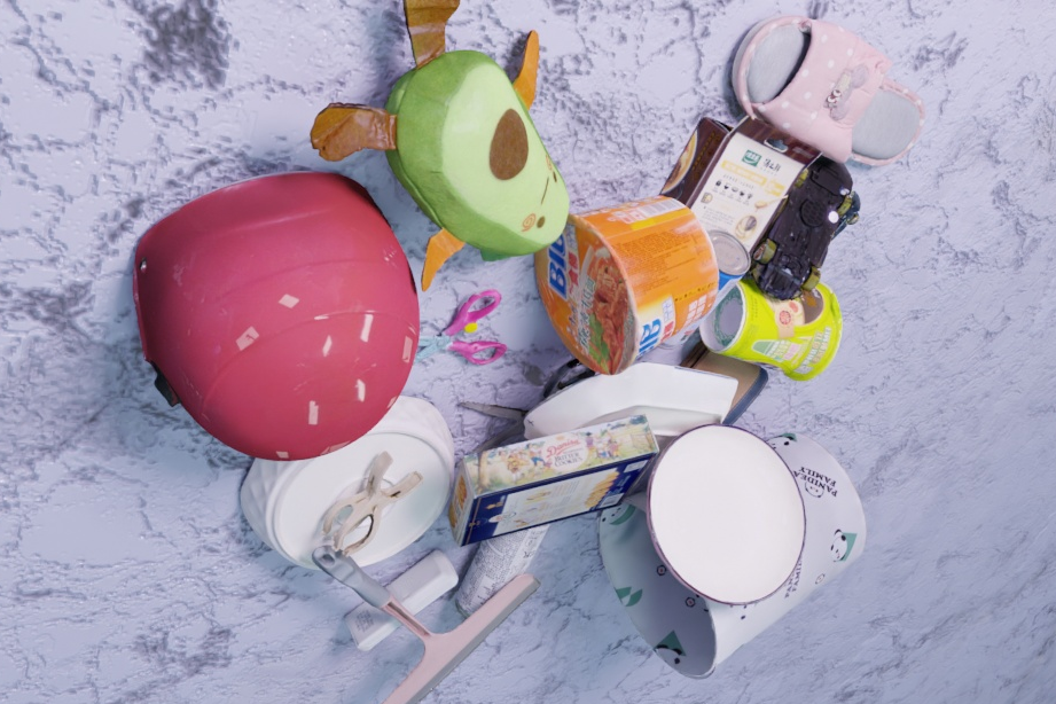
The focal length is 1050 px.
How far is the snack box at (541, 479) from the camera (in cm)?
103.2
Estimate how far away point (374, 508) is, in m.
0.94
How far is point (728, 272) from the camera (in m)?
1.00
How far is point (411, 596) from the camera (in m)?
1.10
